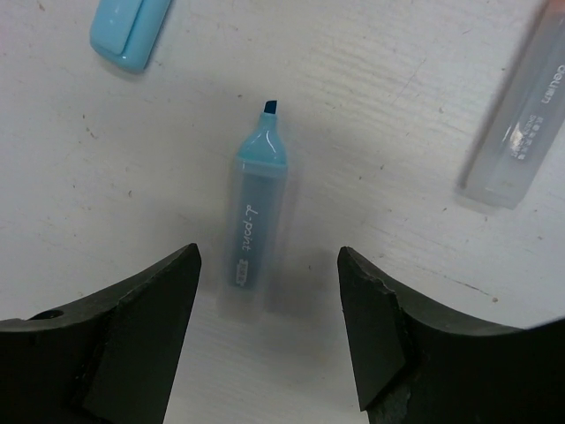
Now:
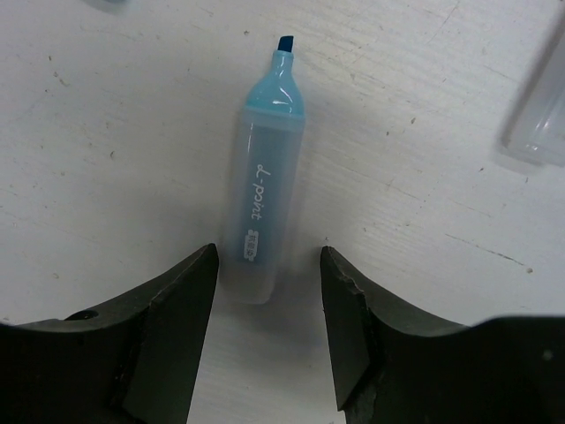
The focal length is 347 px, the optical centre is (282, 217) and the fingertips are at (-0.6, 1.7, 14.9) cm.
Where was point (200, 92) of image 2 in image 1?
[202, 143]
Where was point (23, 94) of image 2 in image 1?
[61, 145]
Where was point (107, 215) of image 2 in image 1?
[124, 243]
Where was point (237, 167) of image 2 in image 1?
[231, 205]
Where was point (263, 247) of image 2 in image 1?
[252, 274]
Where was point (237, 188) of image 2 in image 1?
[230, 224]
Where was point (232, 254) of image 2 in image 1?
[226, 279]
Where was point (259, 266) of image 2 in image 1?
[249, 290]
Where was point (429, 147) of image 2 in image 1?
[397, 189]
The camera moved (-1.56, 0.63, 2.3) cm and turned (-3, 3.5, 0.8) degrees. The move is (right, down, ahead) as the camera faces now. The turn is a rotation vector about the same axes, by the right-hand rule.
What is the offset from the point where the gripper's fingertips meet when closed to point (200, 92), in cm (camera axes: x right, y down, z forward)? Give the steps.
In image 1: (202, 143)
Lens distortion: small
With the camera's turn undone = (202, 143) rotated by (3, -3.5, -0.8) degrees = (177, 124)
Parallax in y = 124 - 92 = 32 px
Pixels from centre = 124 - 217 = -93 px
Depth = (focal length * move down - pixels from centre * move ahead) / parallax = (347 * 0.63 - (-93) * 2.3) / 32 = (218.61 - (-213.9)) / 32 = 432.51 / 32 = 13.5 cm
Right of the camera = (x - centre x) * depth / focal length = (200 - 282) * 13.5 / 347 = -3.2 cm
Down from the camera = (y - centre y) * depth / focal length = (92 - 217) * 13.5 / 347 = -4.9 cm
Offset = (right, down, depth) - fingertips = (-3.2, -4.9, 13.5) - (-0.6, 1.7, 14.9) = (-2.6, -6.6, -1.4) cm
Between the fingers? no
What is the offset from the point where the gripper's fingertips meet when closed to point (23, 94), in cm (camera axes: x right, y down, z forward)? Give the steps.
In image 1: (61, 145)
Lens distortion: small
With the camera's turn undone = (61, 145) rotated by (3, -3.5, -0.8) degrees = (26, 126)
Parallax in y = 126 - 94 = 32 px
Pixels from centre = 126 - 217 = -91 px
Depth = (focal length * move down - pixels from centre * move ahead) / parallax = (347 * 0.63 - (-91) * 2.3) / 32 = (218.61 - (-209.3)) / 32 = 427.91 / 32 = 13.4 cm
Right of the camera ≈ -10.2 cm
Down from the camera ≈ -4.8 cm
Offset = (right, down, depth) - fingertips = (-10.2, -4.8, 13.4) - (-0.6, 1.7, 14.9) = (-9.6, -6.5, -1.5) cm
Between the fingers? no
